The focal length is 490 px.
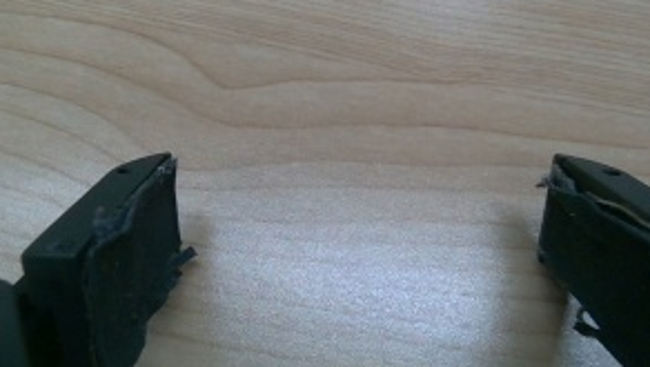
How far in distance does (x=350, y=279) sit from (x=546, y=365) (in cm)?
4.3

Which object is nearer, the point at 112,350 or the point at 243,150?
the point at 112,350

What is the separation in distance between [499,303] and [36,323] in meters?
0.085

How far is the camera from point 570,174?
3.32 inches

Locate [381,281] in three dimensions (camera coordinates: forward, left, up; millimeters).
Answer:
(106, -12, -21)

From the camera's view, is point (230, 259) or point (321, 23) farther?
point (321, 23)

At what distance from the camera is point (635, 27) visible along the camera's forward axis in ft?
0.450

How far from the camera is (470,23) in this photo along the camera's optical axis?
137mm

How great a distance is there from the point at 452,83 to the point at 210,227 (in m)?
0.073

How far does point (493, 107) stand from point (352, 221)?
0.048 metres

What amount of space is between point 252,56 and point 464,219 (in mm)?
70

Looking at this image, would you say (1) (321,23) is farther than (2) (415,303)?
Yes

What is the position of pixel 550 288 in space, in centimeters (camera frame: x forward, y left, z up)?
(10.6, -4.9, -2.2)

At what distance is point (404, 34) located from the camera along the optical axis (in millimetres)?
135

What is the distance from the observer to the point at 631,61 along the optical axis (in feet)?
0.433

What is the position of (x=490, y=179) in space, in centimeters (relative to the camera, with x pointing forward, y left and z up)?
(11.6, -4.0, 0.1)

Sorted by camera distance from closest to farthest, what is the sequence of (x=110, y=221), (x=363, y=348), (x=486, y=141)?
1. (x=110, y=221)
2. (x=363, y=348)
3. (x=486, y=141)

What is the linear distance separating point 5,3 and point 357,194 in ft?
0.387

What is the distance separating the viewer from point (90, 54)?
130 mm

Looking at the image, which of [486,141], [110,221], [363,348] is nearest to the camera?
[110,221]

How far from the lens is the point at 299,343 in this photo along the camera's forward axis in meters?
0.100

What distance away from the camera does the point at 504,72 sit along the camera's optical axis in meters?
0.130

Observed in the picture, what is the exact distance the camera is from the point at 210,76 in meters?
0.127
